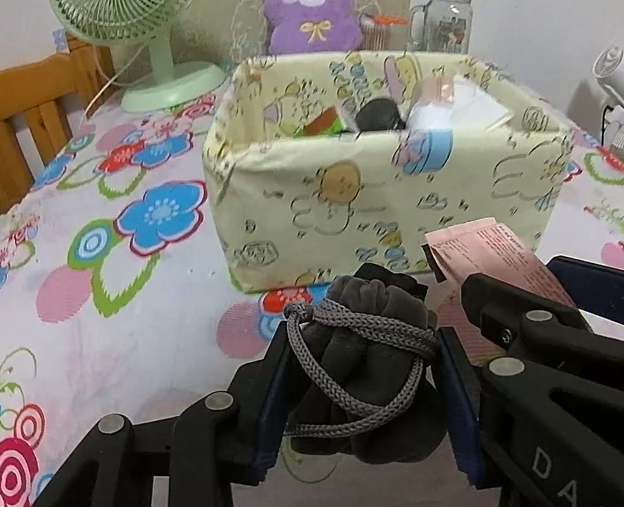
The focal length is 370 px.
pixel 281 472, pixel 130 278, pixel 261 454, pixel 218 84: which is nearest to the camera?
pixel 261 454

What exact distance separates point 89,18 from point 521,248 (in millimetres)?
496

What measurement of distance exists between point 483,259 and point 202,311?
0.528 ft

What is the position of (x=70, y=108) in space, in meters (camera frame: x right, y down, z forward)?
(-0.499, -0.278, 0.591)

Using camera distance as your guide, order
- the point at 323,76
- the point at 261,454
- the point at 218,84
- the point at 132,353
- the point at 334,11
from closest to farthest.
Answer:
1. the point at 261,454
2. the point at 132,353
3. the point at 323,76
4. the point at 334,11
5. the point at 218,84

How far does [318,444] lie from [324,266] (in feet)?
0.398

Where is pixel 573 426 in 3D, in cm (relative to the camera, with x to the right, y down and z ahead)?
(3.9, 2.8, 4.2)

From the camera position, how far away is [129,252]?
0.259 metres

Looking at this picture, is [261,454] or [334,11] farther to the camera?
[334,11]

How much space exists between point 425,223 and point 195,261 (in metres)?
0.153

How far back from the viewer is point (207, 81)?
1.613ft

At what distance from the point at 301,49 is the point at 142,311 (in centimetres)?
41.6

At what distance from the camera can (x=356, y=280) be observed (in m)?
0.109

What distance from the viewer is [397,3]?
536 mm

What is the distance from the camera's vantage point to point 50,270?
0.251m

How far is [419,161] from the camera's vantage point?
0.159 meters

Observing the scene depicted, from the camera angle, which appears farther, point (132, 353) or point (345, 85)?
point (345, 85)

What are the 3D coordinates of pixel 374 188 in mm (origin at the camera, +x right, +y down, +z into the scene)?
(29, -30, 168)

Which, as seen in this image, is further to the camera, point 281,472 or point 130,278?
point 130,278

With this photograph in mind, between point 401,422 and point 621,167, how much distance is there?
16.36 inches

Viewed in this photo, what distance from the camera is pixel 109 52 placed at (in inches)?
21.16

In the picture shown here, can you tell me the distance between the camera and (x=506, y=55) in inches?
23.77

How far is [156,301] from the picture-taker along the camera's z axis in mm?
224
